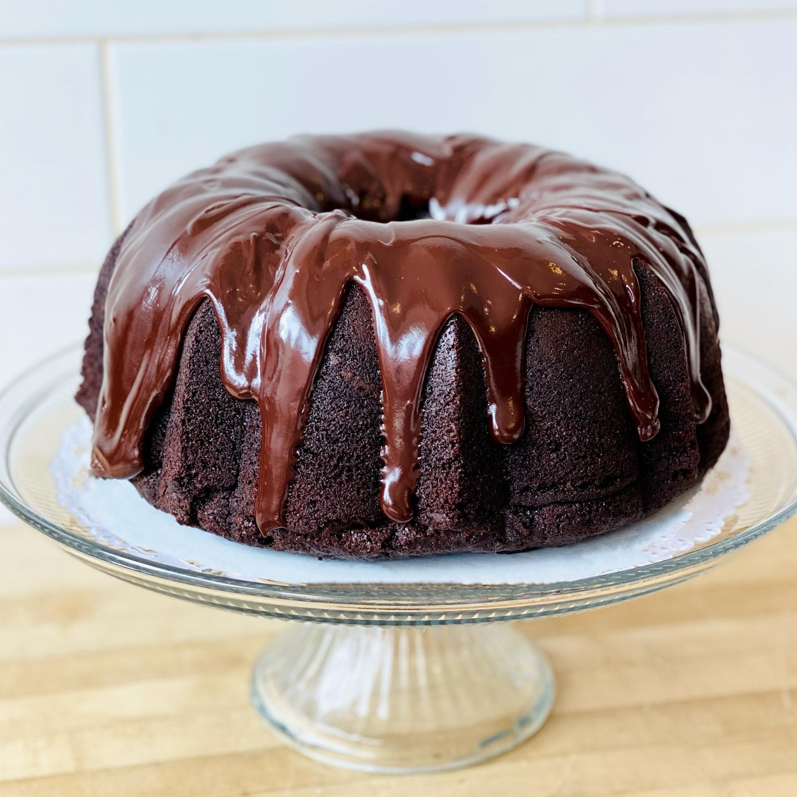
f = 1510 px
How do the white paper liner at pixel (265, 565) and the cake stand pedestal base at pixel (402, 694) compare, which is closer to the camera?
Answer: the white paper liner
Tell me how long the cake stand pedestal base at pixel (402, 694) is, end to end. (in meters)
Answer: 0.124 m
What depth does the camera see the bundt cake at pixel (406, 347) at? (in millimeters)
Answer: 514 mm
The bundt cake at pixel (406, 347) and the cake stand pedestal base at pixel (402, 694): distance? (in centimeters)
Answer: 17.5 cm
